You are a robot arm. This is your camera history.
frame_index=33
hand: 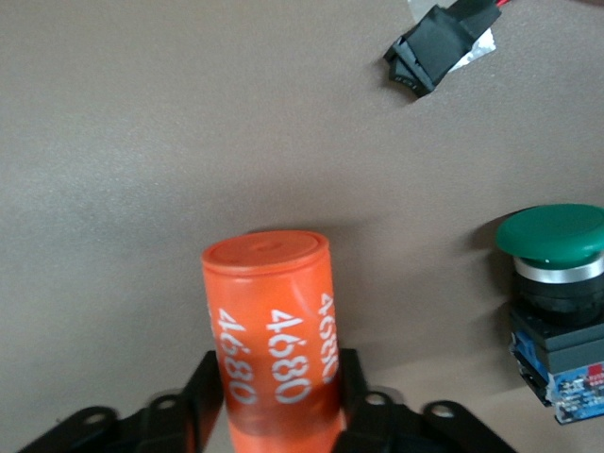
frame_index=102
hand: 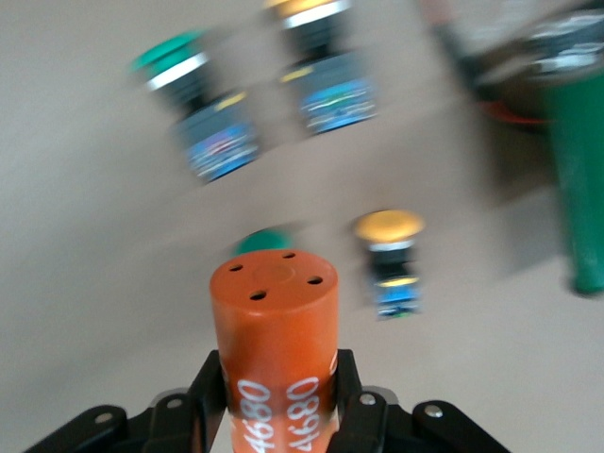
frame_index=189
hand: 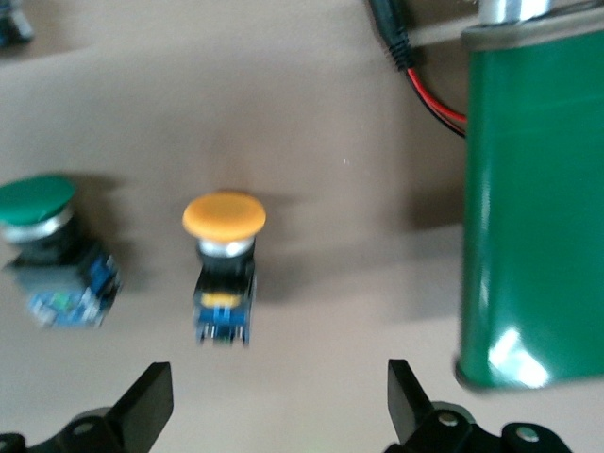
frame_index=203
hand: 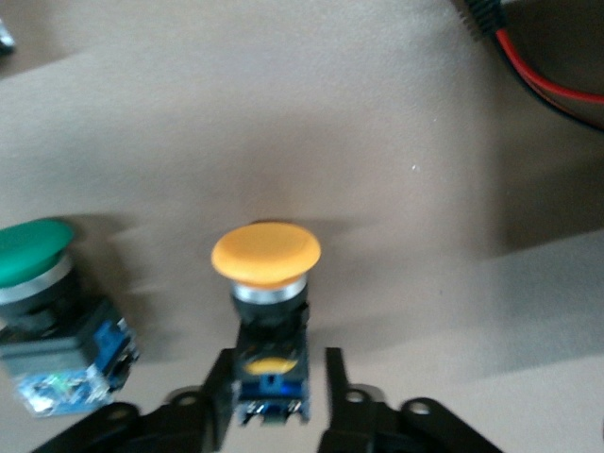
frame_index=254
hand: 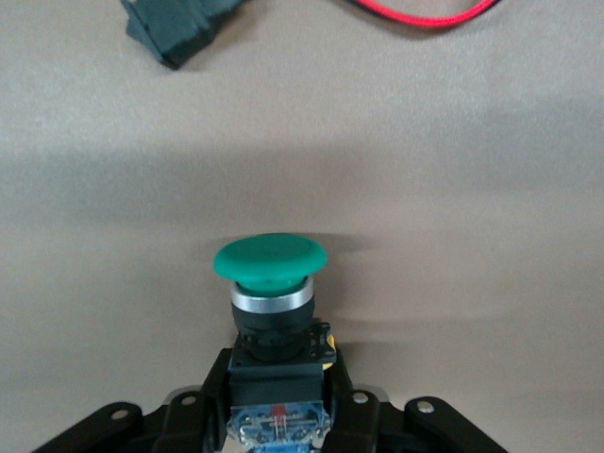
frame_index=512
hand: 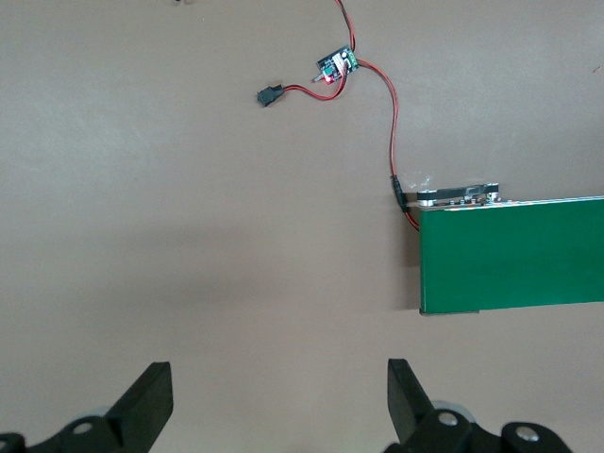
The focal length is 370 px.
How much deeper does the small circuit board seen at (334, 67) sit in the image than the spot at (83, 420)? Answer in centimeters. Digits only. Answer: 41.0
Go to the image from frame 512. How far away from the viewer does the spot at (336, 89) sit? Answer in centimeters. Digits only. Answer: 52.7
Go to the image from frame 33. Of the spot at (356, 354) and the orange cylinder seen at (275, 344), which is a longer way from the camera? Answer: spot at (356, 354)
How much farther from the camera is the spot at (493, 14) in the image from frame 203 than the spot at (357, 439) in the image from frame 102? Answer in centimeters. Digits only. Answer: 2.6
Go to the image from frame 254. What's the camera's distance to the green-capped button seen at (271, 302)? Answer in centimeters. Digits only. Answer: 11.2
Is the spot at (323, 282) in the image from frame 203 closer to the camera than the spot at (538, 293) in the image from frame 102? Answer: Yep.
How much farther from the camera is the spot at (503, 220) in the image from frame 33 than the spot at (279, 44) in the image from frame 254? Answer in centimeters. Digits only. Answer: 2.3
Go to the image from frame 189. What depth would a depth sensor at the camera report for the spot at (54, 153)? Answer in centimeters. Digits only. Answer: 18.0
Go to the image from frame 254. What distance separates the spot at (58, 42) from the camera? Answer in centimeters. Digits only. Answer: 12.9
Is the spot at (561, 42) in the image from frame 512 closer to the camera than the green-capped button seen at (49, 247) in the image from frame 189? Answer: Nope.
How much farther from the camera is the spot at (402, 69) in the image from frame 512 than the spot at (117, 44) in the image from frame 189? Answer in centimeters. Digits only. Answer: 36.6
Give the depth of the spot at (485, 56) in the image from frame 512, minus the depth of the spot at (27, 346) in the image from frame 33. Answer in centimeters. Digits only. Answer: 34.4
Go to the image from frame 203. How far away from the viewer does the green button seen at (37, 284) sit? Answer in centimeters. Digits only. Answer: 12.9
